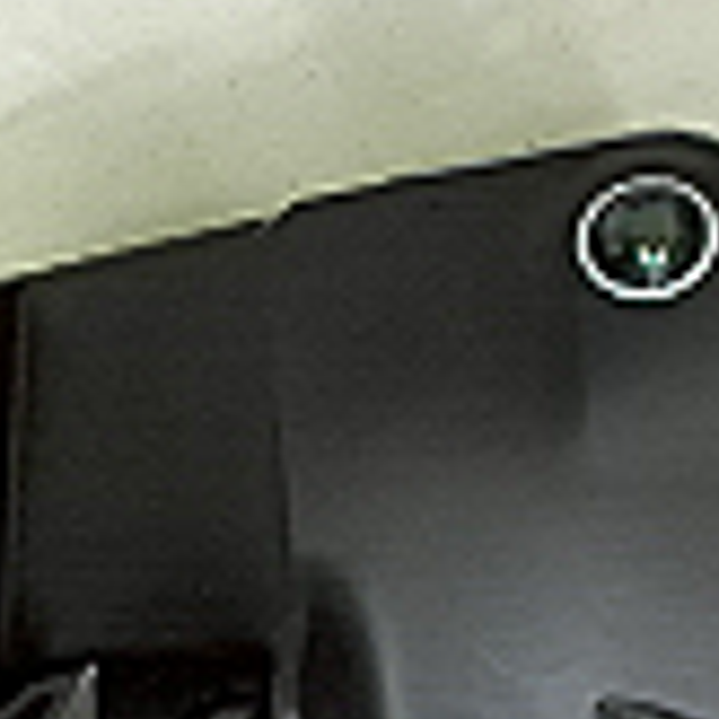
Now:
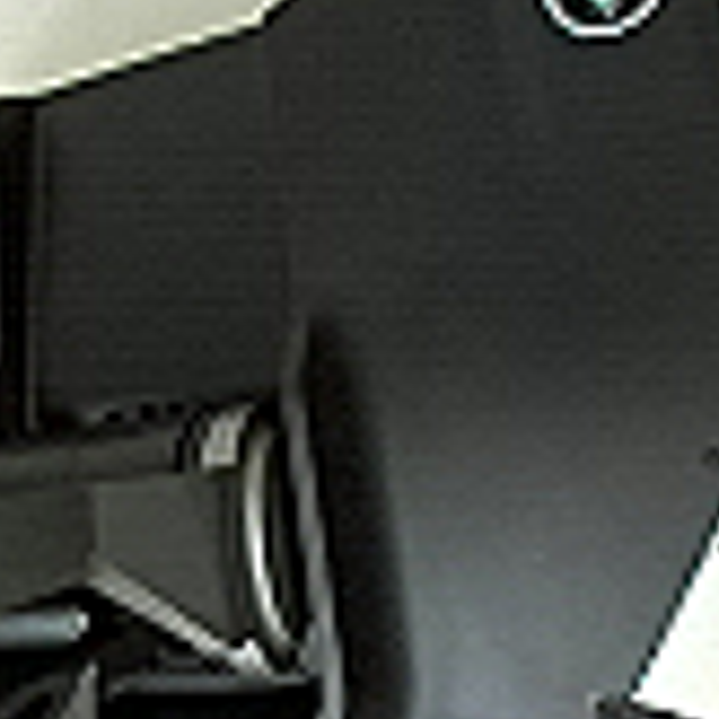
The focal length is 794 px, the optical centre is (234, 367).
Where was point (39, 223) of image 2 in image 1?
[21, 423]
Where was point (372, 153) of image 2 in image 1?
[383, 406]
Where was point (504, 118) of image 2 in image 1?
[532, 379]
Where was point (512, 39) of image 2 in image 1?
[543, 292]
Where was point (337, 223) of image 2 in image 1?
[343, 485]
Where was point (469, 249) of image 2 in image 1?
[493, 530]
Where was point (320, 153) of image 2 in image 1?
[324, 401]
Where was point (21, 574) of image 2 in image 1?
out of view
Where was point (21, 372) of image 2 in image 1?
out of view
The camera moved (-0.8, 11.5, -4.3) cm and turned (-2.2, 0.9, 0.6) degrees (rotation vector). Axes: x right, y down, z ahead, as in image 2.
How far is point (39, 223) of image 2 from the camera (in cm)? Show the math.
In image 1: (21, 423)
Lens distortion: small
With the camera's turn undone = (21, 423) rotated by (2.2, -0.9, -0.6) degrees = (8, 395)
Disparity in y = 395 - 223 = 172 px
Pixels from centre = 395 - 367 = 28 px
Depth = (focal length · move down - pixels from centre · move ahead) / disparity = (794 · 11.5 - 28 · (-4.3)) / 172 = (9131 - (-120.4)) / 172 = 9251.4 / 172 = 53.8 cm
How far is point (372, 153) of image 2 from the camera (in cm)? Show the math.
In image 1: (383, 406)
Lens distortion: small
With the camera's turn undone = (383, 406) rotated by (2.2, -0.9, -0.6) degrees = (370, 374)
Disparity in y = 374 - 153 = 221 px
Pixels from centre = 374 - 367 = 7 px
Depth = (focal length · move down - pixels from centre · move ahead) / disparity = (794 · 11.5 - 7 · (-4.3)) / 221 = (9131 - (-30.1)) / 221 = 9161.1 / 221 = 41.5 cm
